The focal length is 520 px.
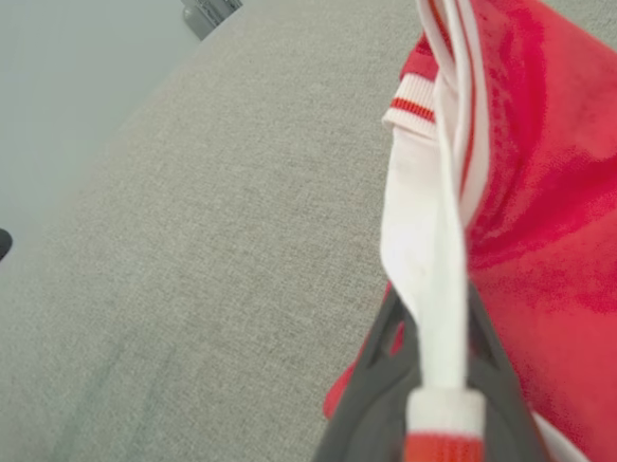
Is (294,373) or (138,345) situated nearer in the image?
(294,373)

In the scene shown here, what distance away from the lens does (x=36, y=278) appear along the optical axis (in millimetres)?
427

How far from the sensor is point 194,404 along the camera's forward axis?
0.25 meters

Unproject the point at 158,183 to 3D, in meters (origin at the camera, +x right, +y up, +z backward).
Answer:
(-0.103, 0.033, -0.400)

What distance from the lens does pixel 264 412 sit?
220 mm

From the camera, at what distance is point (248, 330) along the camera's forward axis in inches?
9.92

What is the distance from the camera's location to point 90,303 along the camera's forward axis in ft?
1.17

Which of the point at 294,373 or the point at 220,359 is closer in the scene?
the point at 294,373

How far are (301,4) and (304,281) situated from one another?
12.48 inches

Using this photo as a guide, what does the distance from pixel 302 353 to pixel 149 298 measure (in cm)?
12.7

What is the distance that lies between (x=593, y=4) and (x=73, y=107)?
34.43 inches

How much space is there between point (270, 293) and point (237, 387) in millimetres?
45

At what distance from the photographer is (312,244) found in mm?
258

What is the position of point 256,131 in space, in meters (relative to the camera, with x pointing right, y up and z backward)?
(-0.032, 0.064, -0.358)

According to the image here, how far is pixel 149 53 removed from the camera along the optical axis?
39.85 inches

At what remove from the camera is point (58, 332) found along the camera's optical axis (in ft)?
1.19

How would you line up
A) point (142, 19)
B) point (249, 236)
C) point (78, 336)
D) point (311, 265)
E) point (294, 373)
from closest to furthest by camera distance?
point (294, 373) → point (311, 265) → point (249, 236) → point (78, 336) → point (142, 19)
